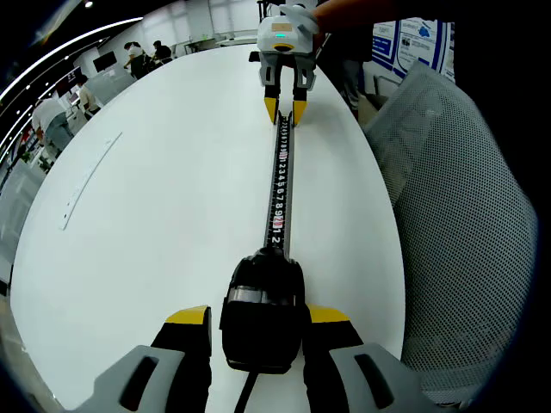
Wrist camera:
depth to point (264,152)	0.253 m
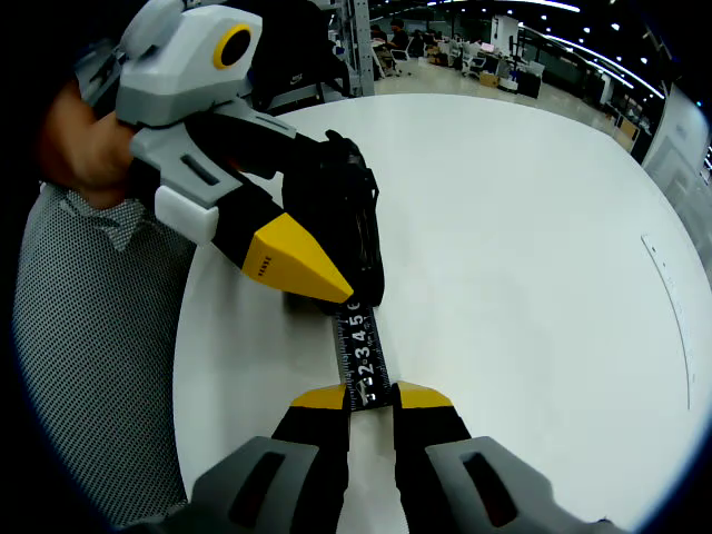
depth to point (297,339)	0.145 m
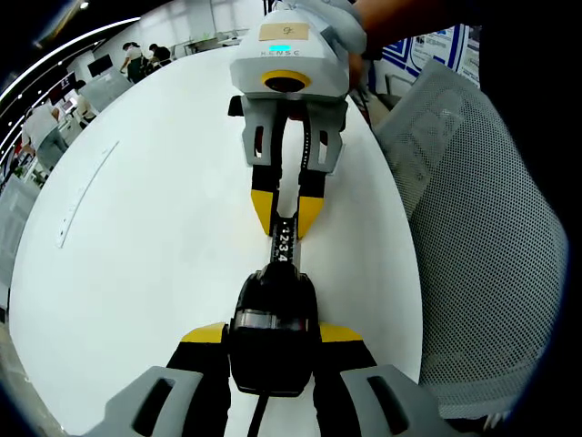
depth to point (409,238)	0.191 m
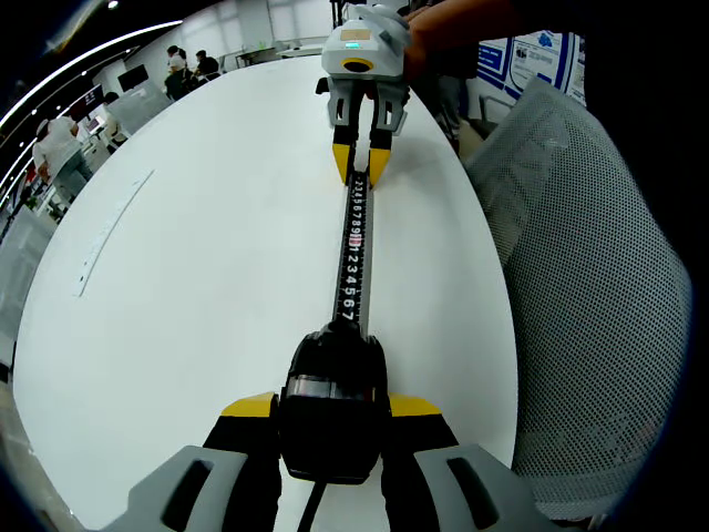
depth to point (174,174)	0.319 m
